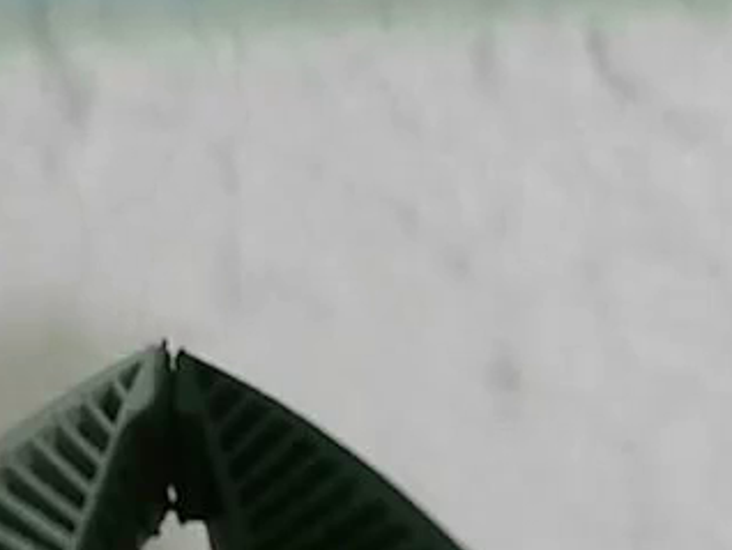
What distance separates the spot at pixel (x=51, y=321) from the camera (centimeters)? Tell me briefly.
From the viewpoint of this photo, the spot at pixel (x=51, y=321) is 15.3 centimeters away.
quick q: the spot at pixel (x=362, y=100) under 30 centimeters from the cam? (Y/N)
Y
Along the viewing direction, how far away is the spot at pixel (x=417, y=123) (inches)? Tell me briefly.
Looking through the camera, the spot at pixel (x=417, y=123) is about 6.2 inches away.
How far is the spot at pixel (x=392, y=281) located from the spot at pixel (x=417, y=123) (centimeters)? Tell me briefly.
The distance from the spot at pixel (x=392, y=281) to the spot at pixel (x=417, y=123) is 2.4 centimeters.
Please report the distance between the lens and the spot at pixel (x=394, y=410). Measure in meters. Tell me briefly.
Seen from the camera, the spot at pixel (x=394, y=410) lies at a depth of 0.150 meters.
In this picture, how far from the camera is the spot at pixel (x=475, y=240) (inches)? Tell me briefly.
The z-distance from the camera to the spot at pixel (x=475, y=240) is 6.0 inches.
